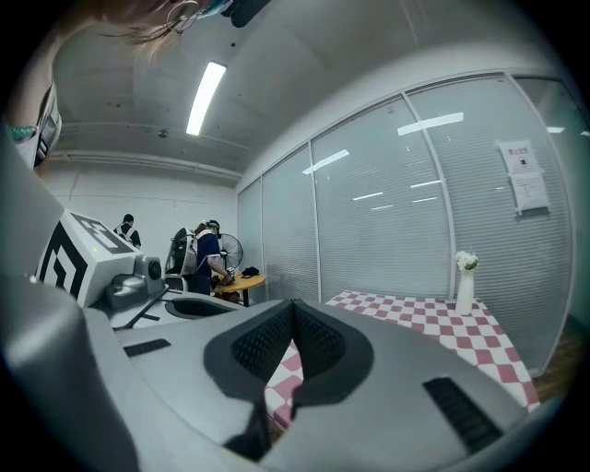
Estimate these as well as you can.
### At what distance from the camera does the spot at pixel (241, 203) appear?
2.86 m

### At what distance from the camera does the spot at pixel (351, 229) appear?
1.13 m

### At what distance from the camera does the spot at pixel (355, 118) appear?
1.07 m

### At what distance from the camera does the spot at pixel (415, 276) appear?
0.75 m

### At what distance from the camera does the spot at pixel (230, 236) appear?
2.75 m

